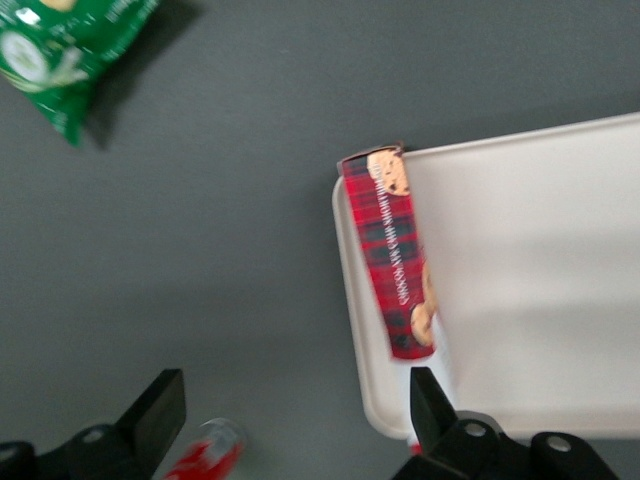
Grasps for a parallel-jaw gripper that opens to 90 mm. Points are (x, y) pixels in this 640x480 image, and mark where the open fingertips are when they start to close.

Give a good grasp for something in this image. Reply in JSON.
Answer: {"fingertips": [[361, 288], [444, 271]]}

